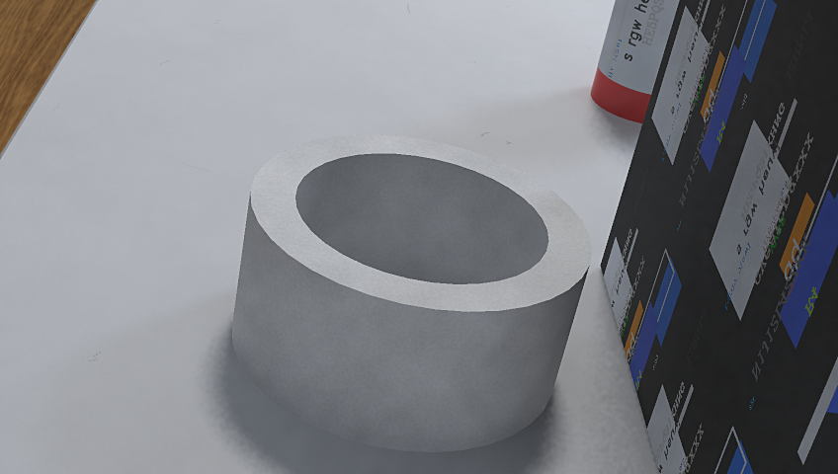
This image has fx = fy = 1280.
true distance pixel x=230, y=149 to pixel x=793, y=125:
248 millimetres
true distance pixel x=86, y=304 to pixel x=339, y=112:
184 millimetres
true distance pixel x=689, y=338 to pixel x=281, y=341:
115 millimetres
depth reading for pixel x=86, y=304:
390 millimetres
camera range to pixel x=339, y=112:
544 millimetres
